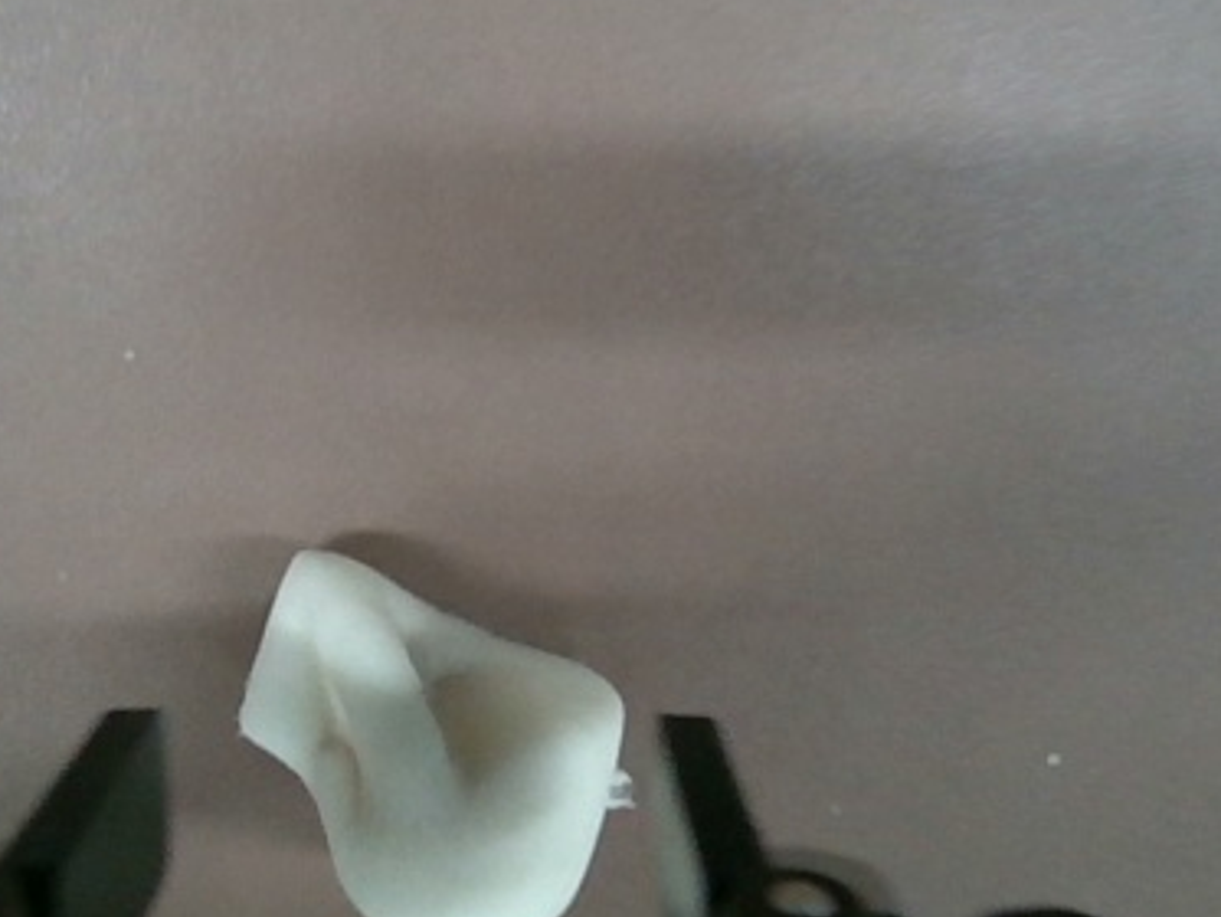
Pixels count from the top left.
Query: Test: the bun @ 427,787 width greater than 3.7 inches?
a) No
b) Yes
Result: a
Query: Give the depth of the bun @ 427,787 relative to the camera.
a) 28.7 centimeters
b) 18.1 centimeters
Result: b
